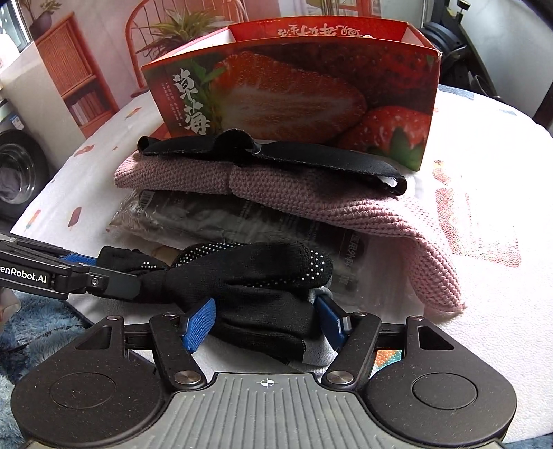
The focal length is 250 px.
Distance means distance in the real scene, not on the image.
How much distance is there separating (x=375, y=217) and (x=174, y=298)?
0.145 m

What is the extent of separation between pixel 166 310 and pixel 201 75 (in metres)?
0.228

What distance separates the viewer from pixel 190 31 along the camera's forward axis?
62.0 cm

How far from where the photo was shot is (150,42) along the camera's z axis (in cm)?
61.3

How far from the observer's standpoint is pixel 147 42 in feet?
2.002

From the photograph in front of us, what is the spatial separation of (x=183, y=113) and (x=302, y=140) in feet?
0.484

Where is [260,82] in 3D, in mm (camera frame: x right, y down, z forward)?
(-3, -148, 209)

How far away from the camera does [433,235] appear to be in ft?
0.451

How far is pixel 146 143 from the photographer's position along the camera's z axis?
22.1cm

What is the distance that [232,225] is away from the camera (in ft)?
0.652

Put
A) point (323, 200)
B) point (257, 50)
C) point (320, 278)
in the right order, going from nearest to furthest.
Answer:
point (320, 278), point (323, 200), point (257, 50)

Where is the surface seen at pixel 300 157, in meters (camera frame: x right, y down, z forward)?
(0.024, -0.056, 0.164)

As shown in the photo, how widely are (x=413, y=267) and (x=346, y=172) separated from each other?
0.077 metres

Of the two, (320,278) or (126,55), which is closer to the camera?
(320,278)

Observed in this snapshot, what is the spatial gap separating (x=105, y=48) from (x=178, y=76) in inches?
29.48

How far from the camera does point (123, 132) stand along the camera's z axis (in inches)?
17.00

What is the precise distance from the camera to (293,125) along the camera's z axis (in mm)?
238

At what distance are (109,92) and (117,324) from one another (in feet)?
3.293

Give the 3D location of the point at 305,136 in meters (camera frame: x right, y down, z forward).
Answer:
(0.041, -0.106, 0.244)

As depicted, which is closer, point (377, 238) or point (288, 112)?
point (377, 238)

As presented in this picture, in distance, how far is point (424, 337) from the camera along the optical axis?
0.243ft

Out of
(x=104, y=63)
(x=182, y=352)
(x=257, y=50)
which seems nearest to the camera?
(x=182, y=352)

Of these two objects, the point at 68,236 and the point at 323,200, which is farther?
the point at 68,236
